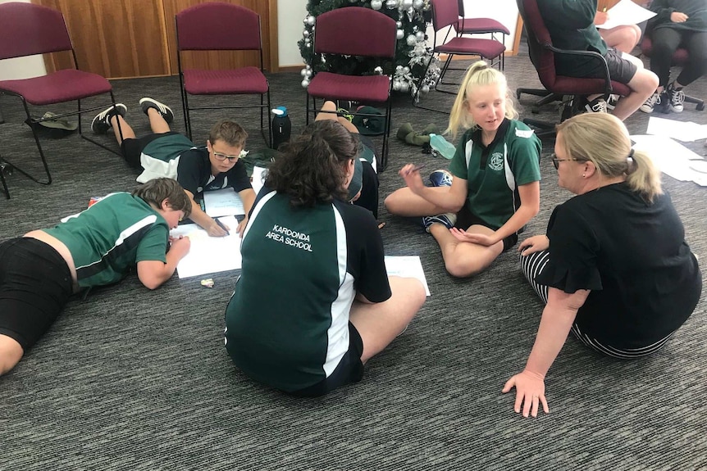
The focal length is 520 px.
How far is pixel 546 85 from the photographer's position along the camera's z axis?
324 cm

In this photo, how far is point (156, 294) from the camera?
79.7 inches

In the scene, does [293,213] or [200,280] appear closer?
[293,213]

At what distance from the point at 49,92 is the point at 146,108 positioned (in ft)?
2.45

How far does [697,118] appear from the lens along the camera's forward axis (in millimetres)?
3980

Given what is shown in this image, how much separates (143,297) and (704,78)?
17.5 feet

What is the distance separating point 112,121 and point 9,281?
1729mm

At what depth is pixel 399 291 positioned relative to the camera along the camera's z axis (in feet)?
5.77

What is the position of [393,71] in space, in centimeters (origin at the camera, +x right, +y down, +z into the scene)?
(23, -96, 305)

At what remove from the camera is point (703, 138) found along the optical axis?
3.59 metres

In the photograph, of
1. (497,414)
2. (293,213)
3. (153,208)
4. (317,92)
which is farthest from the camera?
(317,92)

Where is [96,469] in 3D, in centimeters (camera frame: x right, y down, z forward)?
(-69, 63, 139)

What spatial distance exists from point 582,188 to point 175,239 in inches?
62.9

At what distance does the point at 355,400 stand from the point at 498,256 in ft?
3.45

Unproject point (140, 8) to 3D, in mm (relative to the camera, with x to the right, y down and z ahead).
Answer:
(-1700, -1815, 4148)

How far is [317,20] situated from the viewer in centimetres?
310

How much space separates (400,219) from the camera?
8.48 ft

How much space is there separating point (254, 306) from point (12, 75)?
3609 millimetres

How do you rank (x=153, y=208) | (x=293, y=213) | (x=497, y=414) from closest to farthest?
(x=293, y=213), (x=497, y=414), (x=153, y=208)

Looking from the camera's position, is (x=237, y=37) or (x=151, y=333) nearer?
(x=151, y=333)

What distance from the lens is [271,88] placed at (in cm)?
433

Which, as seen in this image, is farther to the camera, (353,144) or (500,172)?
(500,172)

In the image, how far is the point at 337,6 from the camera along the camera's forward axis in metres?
3.57
